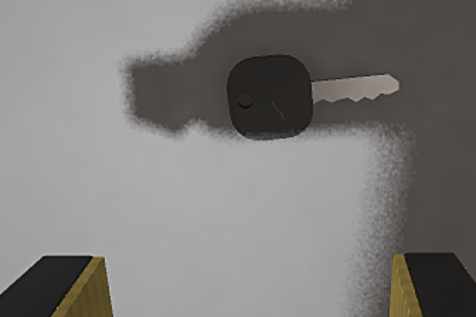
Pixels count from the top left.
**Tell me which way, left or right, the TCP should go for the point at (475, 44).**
right

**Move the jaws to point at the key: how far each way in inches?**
right 0.2 in, then up 0.5 in

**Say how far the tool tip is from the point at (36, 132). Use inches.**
3.9 in

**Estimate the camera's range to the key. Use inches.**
6.2 in

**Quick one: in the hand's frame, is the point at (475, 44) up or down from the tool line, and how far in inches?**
up 1.0 in

